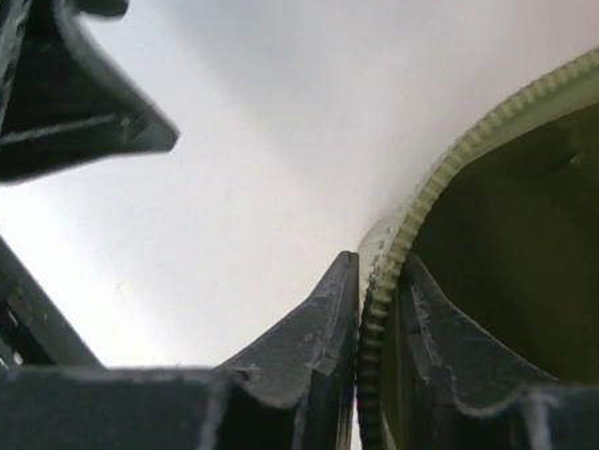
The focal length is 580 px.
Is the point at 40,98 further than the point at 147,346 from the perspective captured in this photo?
No

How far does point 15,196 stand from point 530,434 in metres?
0.43

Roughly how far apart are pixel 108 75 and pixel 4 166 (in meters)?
0.05

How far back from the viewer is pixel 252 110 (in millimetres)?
414

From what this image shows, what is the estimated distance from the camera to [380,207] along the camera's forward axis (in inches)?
16.32

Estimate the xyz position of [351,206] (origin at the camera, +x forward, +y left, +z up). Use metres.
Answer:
(0.414, -0.038, 0.014)

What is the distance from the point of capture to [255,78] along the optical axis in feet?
1.36

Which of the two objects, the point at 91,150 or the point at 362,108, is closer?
the point at 91,150

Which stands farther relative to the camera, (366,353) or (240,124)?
(240,124)

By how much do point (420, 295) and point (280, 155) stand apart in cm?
31.5

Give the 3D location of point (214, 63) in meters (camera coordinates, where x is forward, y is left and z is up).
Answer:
(0.413, 0.059, 0.114)

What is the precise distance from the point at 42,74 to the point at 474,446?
0.20 metres

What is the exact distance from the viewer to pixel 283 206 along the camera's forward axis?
0.41m

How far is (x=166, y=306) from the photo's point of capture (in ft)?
1.35

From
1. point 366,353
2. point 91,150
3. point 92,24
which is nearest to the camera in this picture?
point 366,353

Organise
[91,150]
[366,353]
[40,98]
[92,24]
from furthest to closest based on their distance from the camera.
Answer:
[92,24] > [91,150] > [40,98] > [366,353]

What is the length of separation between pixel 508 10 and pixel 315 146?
0.601ft

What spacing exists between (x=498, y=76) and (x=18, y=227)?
1.161 ft

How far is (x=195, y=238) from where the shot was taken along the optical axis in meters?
0.41

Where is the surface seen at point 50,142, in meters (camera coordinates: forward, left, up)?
(0.228, 0.092, 0.031)

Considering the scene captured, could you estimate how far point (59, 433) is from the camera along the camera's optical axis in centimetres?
3.5

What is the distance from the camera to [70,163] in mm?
240

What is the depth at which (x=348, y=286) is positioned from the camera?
0.381 ft
